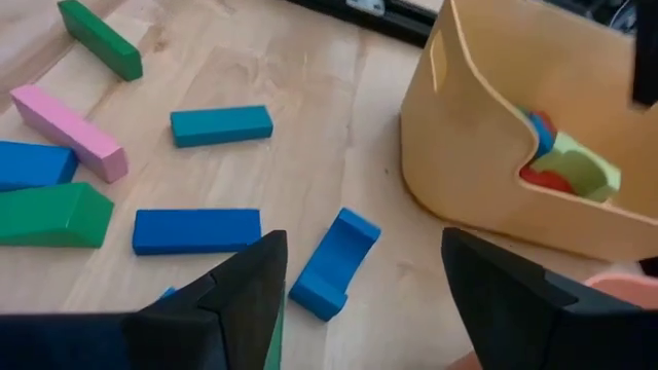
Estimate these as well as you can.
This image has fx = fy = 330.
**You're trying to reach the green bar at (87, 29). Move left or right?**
left

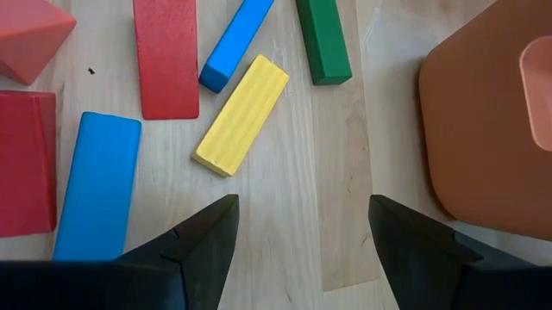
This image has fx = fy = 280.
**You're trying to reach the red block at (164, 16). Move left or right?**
left

